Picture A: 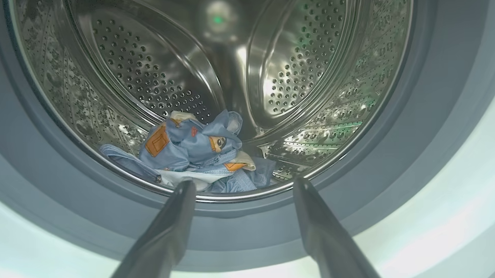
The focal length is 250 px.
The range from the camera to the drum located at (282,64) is 50.4 cm.
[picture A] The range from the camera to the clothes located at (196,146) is 33.9 cm.
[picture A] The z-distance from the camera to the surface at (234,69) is 49.2 cm.
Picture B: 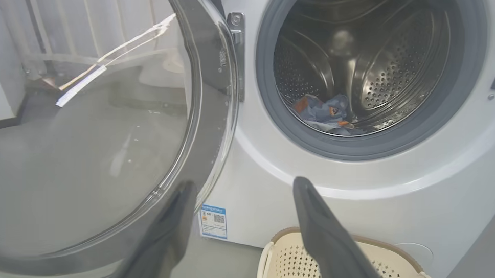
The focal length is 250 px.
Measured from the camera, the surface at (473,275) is 56.8 cm away.
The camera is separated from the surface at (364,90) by 74.8 cm.
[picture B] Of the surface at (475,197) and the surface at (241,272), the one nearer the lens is the surface at (475,197).
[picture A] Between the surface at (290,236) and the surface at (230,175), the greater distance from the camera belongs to the surface at (230,175).
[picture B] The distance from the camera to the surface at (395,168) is 45.6 cm.
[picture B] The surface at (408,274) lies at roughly 45.4 cm from the camera.
